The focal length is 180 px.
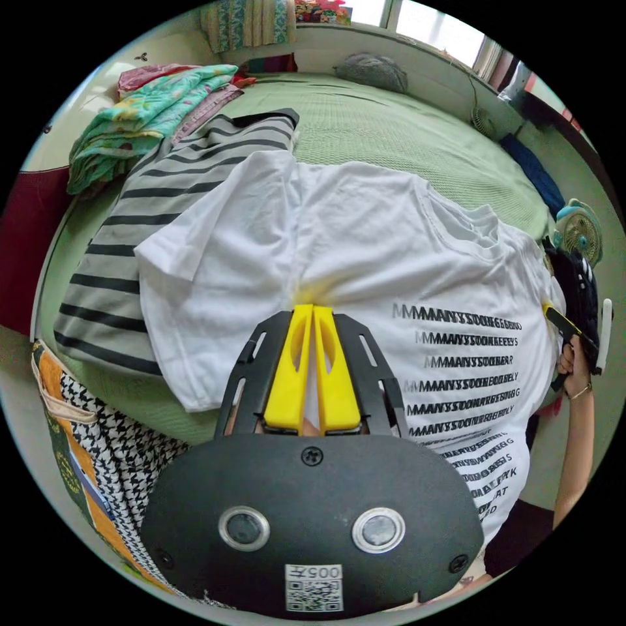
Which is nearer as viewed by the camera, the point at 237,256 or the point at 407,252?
the point at 237,256

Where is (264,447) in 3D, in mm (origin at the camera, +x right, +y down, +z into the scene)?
(-16, 41, 48)

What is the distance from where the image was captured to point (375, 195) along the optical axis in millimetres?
171

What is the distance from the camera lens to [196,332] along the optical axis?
4.97 inches

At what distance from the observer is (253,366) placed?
0.261ft

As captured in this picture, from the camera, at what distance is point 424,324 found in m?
0.161

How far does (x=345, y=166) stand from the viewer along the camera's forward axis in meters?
0.163

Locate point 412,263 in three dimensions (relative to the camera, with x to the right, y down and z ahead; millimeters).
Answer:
(96, -54, 163)

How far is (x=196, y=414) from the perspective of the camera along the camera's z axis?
0.461ft

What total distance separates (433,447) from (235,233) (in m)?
0.296

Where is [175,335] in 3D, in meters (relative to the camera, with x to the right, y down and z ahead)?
(-0.112, 0.014, 0.119)

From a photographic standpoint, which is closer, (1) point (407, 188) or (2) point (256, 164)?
(2) point (256, 164)

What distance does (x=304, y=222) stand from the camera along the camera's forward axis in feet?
0.499

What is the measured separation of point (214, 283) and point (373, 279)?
0.135 m

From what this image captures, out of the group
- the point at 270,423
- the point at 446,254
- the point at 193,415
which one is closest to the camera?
the point at 270,423

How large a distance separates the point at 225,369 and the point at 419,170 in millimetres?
360

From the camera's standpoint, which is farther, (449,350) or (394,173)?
(394,173)

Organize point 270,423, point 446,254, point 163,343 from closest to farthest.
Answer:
point 270,423 < point 163,343 < point 446,254

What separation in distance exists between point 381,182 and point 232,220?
17.5 cm

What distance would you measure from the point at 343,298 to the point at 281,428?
0.390 ft

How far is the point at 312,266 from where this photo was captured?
0.148 meters

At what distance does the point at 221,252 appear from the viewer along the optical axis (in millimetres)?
130

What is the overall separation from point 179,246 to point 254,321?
82mm
